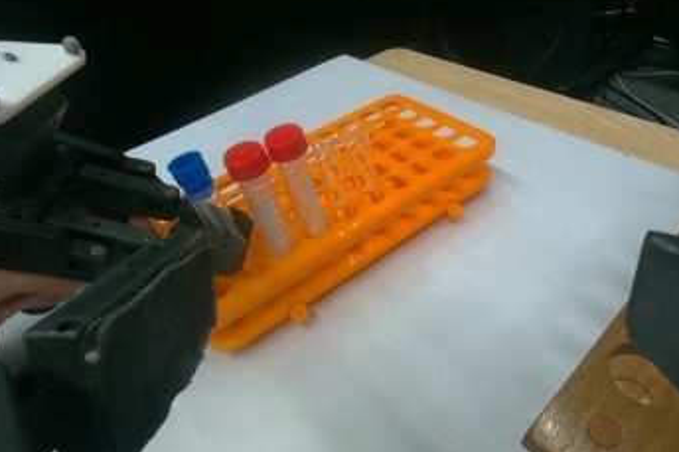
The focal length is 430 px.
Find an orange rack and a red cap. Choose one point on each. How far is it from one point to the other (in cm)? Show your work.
Orange rack: pixel (431, 149), depth: about 31.9 cm
Red cap: pixel (285, 141), depth: about 21.4 cm
Difference in the image plane: about 8.7 cm
Depth difference = 31.9 - 21.4 = 10.5 cm
Distance = sqrt(difference in the image plane^2 + depth difference^2) = sqrt(8.7^2 + 10.5^2) = 13.6 cm
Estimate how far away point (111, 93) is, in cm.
85.8
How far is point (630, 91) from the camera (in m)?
1.632
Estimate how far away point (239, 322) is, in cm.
25.5
